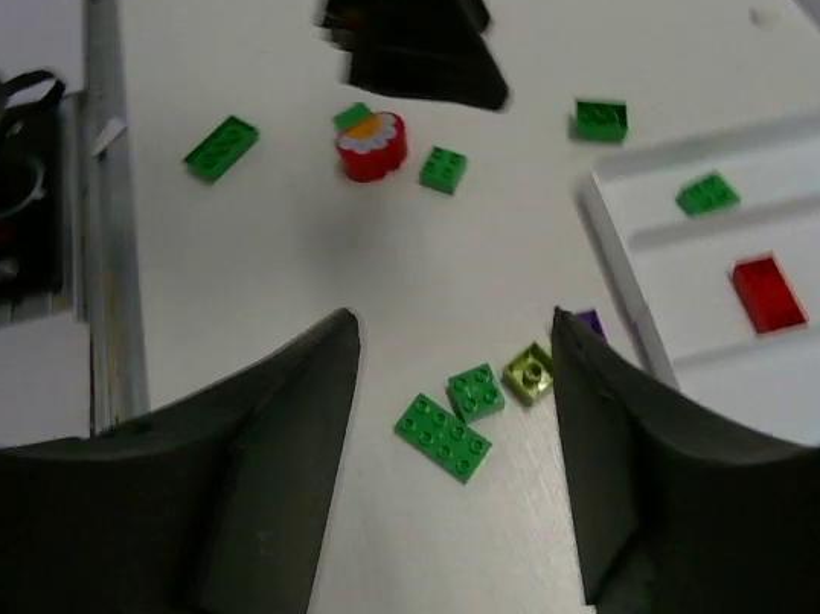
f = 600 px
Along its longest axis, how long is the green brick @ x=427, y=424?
About 6.2cm.
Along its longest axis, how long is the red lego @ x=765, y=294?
About 5.8cm.
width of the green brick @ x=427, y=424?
About 3.1cm.
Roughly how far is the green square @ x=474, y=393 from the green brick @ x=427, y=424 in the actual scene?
About 3.9cm.
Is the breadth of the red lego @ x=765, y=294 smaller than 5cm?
Yes.
